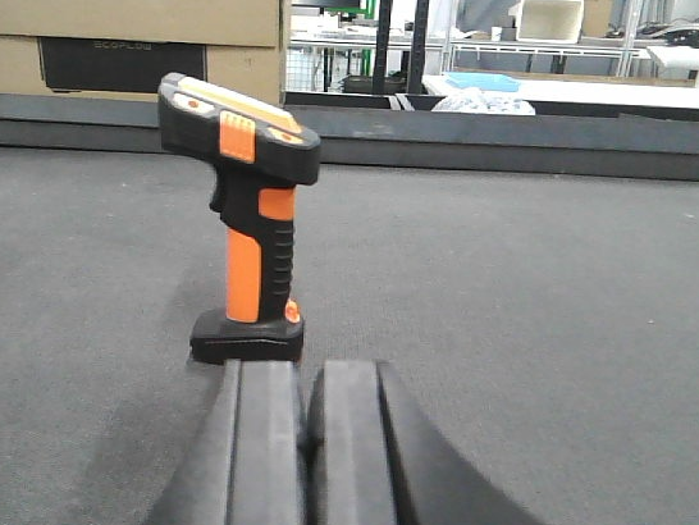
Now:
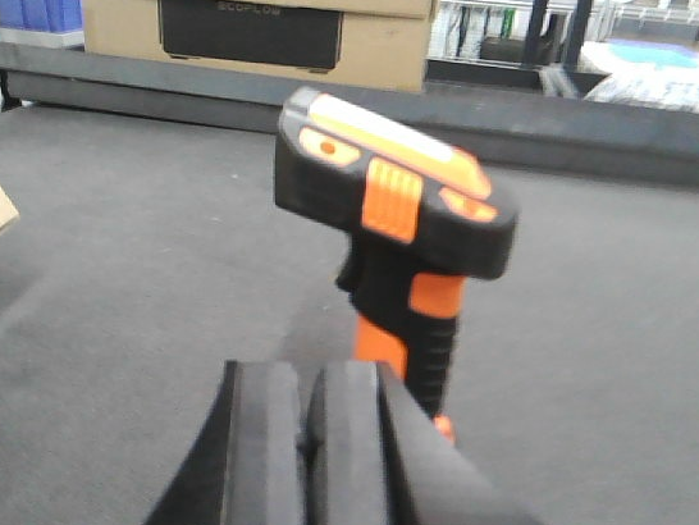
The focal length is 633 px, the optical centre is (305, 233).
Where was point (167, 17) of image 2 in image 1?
[47, 56]
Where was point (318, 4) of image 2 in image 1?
[183, 39]
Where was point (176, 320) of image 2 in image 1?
[86, 282]
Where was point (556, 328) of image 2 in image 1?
[383, 262]
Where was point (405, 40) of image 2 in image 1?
[260, 66]
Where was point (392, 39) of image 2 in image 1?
[250, 66]
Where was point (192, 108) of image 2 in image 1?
[78, 135]
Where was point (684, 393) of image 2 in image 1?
[467, 288]
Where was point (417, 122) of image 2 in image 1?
hidden
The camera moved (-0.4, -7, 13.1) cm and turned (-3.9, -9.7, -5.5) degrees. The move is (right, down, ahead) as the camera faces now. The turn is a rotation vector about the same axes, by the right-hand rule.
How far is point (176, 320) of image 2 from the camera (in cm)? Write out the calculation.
Same point in image 1: (86, 282)
Lens distortion: small
With the camera's turn undone = (86, 282) rotated by (3.9, 9.7, 5.5) degrees = (199, 222)
Disparity in y = 222 − 320 = -98 px
Pixels from centre = 222 − 233 = -11 px
Depth = (focal length × move down − pixels from centre × move ahead) / disparity = (633 × (-7) − (-11) × 13.1) / (-98) = (-4431 − (-144.1)) / (-98) = -4286.9 / (-98) = 43.7 cm
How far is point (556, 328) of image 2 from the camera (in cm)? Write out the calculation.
Same point in image 1: (383, 262)
Lens distortion: small
With the camera's turn undone = (383, 262) rotated by (3.9, 9.7, 5.5) degrees = (494, 232)
Disparity in y = 232 − 328 = -96 px
Pixels from centre = 232 − 233 = -1 px
Depth = (focal length × move down − pixels from centre × move ahead) / disparity = (633 × (-7) − (-1) × 13.1) / (-96) = (-4431 − (-13.1)) / (-96) = -4417.9 / (-96) = 46.0 cm
